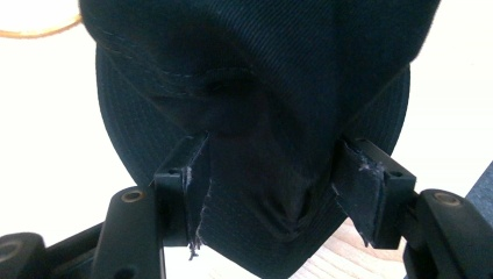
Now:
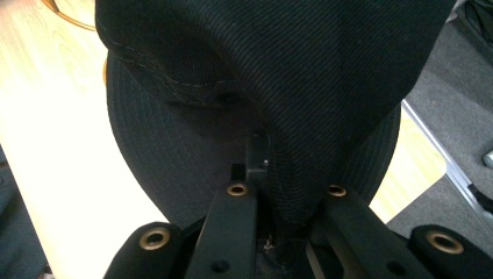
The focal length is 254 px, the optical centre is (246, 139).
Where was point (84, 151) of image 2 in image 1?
out of view
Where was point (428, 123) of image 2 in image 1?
out of view
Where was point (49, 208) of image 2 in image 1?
out of view
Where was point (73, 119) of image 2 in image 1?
out of view
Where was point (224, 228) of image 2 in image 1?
on the gripper
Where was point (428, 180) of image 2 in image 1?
out of view
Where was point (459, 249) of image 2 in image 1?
on the gripper
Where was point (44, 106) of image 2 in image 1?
out of view
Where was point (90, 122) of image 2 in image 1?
out of view
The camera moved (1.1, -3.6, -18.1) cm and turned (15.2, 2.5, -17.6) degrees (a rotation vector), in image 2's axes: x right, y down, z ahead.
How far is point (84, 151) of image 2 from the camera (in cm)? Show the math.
In image 1: out of view, so can't triangulate
Estimated depth ≈ 36.7 cm
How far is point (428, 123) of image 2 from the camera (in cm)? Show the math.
In image 1: out of view, so can't triangulate
Estimated depth ≈ 123.9 cm
